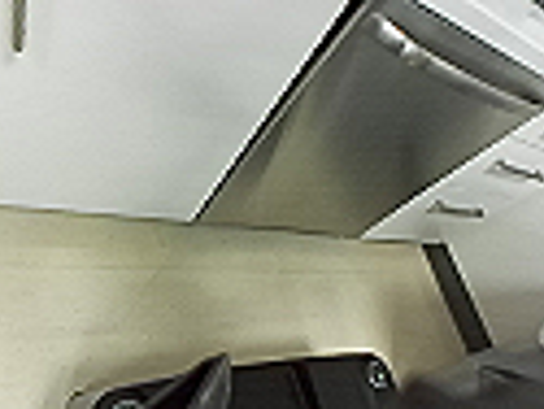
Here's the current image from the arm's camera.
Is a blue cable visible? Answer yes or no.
No.

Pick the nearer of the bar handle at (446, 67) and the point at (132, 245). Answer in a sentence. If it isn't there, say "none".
The bar handle at (446, 67) is closest.

